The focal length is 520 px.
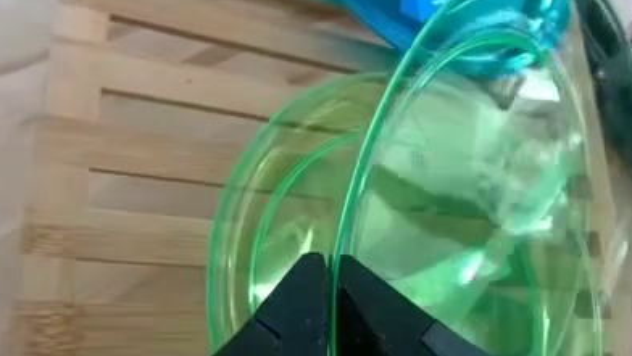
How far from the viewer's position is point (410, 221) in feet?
0.520

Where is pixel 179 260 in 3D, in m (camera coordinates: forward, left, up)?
(0.156, 0.042, -0.025)

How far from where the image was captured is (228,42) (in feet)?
0.623

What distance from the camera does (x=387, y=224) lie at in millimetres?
154

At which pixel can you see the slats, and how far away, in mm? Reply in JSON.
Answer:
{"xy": [153, 237], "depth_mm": 154}

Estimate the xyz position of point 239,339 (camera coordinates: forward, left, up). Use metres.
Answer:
(0.067, 0.010, -0.021)

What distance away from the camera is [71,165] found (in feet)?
0.485

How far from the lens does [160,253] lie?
154 millimetres

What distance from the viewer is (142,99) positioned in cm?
16.6

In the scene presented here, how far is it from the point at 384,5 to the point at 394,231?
0.332 feet

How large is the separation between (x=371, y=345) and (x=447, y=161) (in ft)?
0.358

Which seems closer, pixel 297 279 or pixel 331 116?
pixel 297 279

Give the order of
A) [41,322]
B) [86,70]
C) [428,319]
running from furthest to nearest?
[86,70]
[41,322]
[428,319]

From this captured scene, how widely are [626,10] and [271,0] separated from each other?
541 mm

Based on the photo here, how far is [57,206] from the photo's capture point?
0.469ft

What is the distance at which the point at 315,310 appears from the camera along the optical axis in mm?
77

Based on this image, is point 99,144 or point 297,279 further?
point 99,144

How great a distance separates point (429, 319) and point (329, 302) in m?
0.017
